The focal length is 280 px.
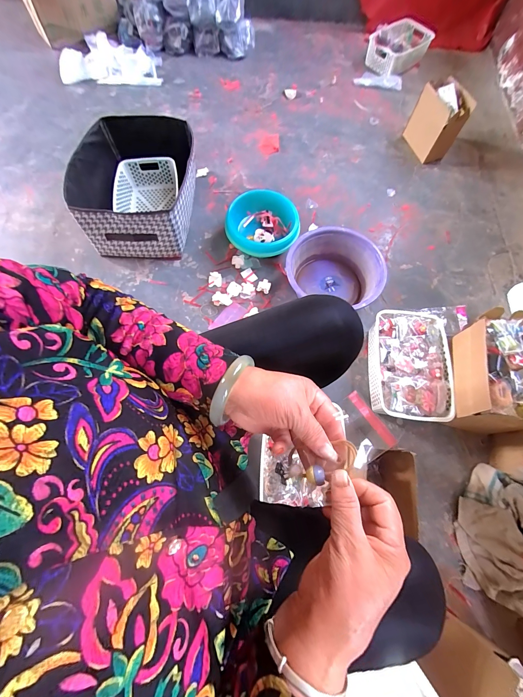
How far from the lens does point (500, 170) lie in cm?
119.6

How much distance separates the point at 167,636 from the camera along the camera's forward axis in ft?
0.538

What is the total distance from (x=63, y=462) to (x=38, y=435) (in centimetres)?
2.0

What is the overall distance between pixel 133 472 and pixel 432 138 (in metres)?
1.426

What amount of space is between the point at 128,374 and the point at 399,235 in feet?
3.570

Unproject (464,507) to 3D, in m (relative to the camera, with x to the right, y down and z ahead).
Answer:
(0.511, 0.399, 0.700)

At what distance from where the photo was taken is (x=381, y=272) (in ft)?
2.674

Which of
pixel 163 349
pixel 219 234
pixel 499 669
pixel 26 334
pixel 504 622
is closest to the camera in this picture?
pixel 26 334

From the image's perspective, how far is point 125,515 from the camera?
0.562 feet

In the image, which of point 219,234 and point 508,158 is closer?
point 219,234

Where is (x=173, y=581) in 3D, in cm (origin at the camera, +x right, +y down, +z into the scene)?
(-5.7, 15.1, 18.1)

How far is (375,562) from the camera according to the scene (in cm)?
20.2

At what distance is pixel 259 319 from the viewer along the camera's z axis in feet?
1.237

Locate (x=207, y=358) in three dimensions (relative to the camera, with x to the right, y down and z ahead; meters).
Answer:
(-0.052, 0.009, 0.268)

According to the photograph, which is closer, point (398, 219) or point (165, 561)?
point (165, 561)

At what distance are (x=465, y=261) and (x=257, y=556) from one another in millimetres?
1136

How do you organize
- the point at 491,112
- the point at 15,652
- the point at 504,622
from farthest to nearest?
the point at 491,112 > the point at 504,622 > the point at 15,652

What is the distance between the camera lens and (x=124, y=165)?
1009 millimetres

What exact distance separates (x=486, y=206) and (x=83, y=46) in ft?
7.537

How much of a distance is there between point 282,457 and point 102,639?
1.776ft

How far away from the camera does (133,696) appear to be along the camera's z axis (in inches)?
5.55

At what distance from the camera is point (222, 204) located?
1014mm

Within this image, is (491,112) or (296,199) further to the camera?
(491,112)
